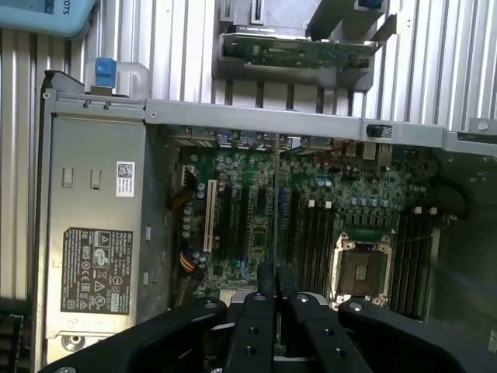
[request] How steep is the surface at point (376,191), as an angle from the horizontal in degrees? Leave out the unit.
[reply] 0
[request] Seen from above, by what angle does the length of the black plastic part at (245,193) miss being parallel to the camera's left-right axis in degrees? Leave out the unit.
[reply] 86
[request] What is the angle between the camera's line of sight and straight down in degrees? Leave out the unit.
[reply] 5
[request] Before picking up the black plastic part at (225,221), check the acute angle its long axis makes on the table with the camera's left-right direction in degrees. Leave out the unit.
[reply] 87
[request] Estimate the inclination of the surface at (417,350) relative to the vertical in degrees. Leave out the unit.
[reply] 29
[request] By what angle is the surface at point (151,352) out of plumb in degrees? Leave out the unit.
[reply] 35
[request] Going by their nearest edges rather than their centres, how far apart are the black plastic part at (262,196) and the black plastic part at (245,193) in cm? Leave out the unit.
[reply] 1.0
